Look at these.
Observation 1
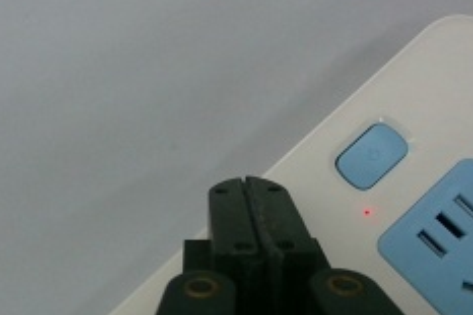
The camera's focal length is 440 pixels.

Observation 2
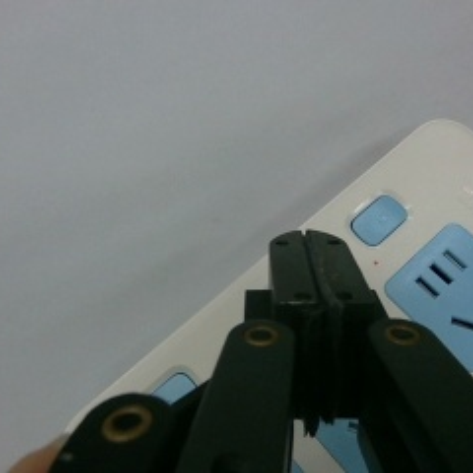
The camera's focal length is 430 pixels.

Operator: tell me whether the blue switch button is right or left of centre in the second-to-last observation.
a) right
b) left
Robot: a
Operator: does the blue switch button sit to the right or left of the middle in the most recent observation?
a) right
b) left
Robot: a
